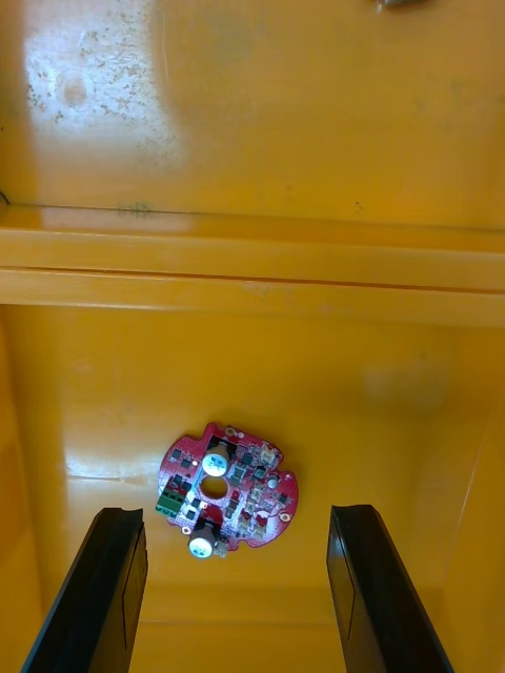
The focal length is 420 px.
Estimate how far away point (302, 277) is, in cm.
16.7
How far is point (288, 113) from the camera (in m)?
0.206
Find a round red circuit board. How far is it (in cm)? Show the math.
Location: (225, 504)
Endpoints: (182, 437), (268, 542)
Apparent span = √((268 - 182)² + (542 - 437)²) = 136 px
Physical span ≈ 9.1 cm
Depth = focal length × physical span / apparent span = 420 × 9.1 / 136 = 28.1 cm
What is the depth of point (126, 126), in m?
0.208
